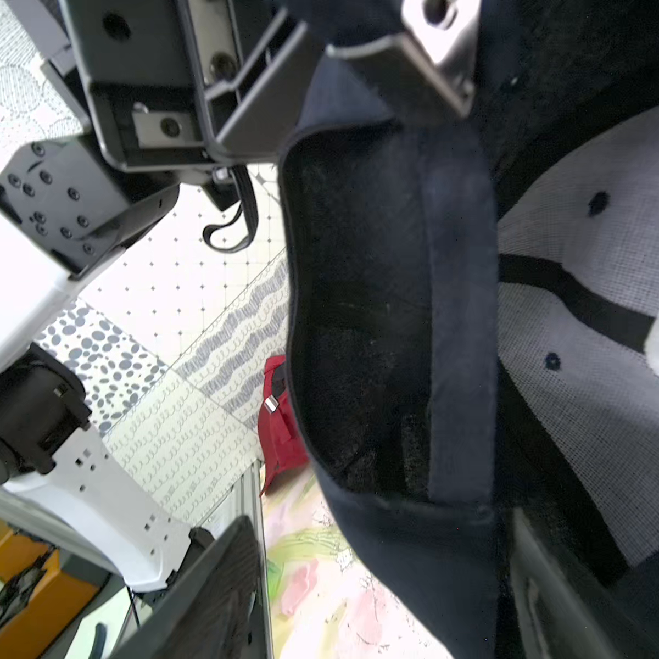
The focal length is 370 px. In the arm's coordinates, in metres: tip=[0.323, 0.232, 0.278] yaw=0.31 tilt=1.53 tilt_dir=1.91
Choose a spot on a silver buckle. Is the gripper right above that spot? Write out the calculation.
Silver buckle: at (417, 65)
Spot straight below the gripper: below the image
Error right in the image ≈ 0.062 m
Error up in the image ≈ 0.009 m
Image right, in the arm's axes = (cos(yaw), sin(yaw)) = (cos(0.31), sin(0.31)) = (0.952, 0.305)
Image up, in the arm's axes = (-sin(yaw), cos(yaw)) = (-0.305, 0.952)
Move = error right · image right + error up · image up = 0.062 · (0.952, 0.305) + 0.009 · (-0.305, 0.952) = (0.056, 0.027) m
New position = tip + move = (0.323, 0.232) + (0.056, 0.027) = (0.379, 0.259) m
Distance to move = √(0.056² + 0.027²) = 0.062 m
Lined up (within 0.02 m)? 0.062 ≥ 0.02, so no
